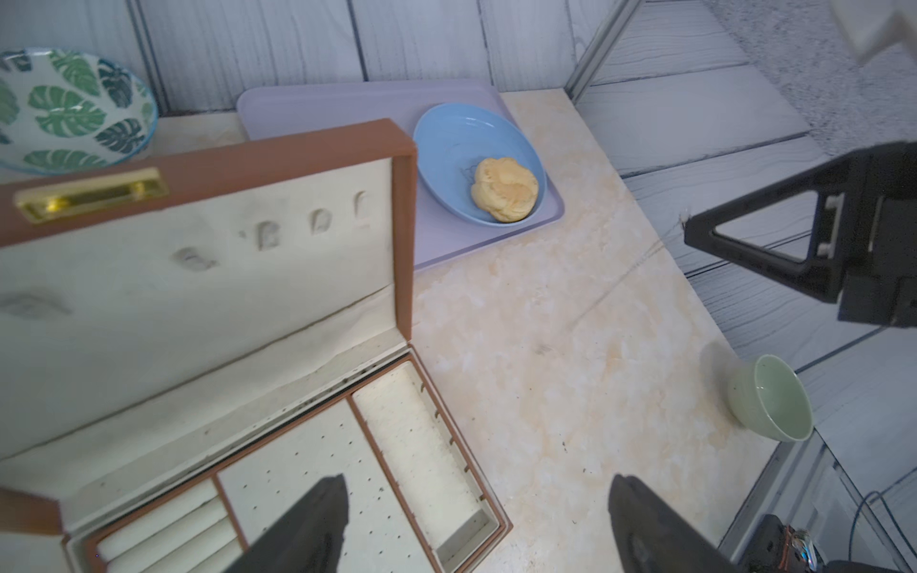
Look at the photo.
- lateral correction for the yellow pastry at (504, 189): Right
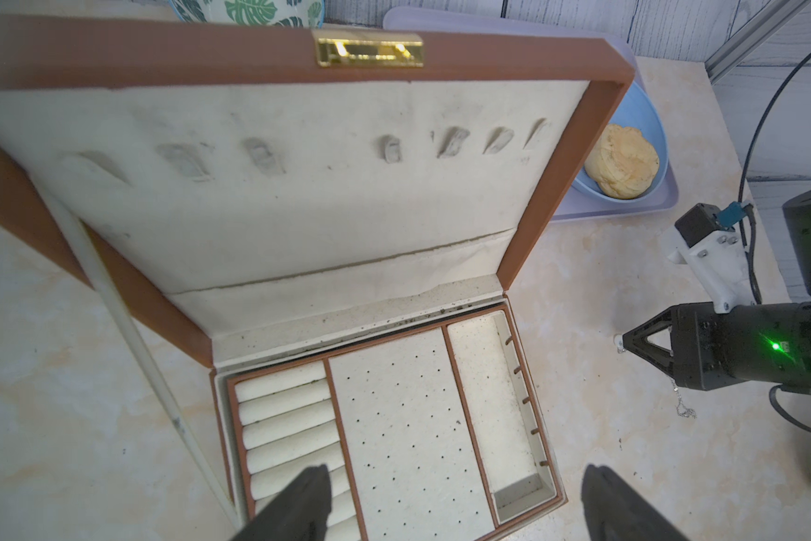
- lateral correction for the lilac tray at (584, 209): Right
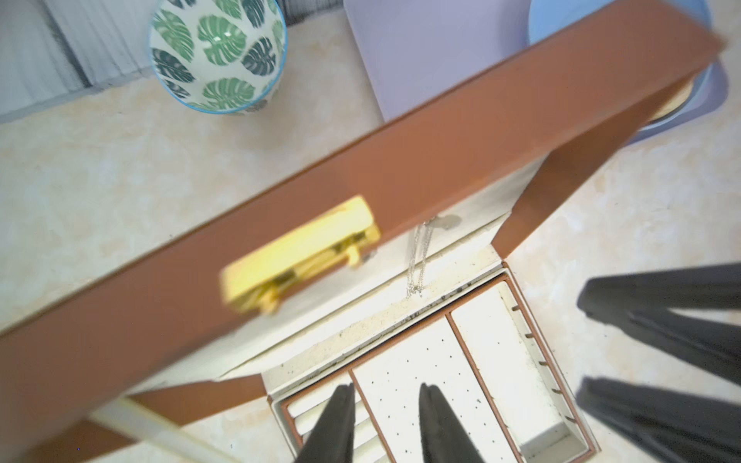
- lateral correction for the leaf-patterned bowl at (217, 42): Left
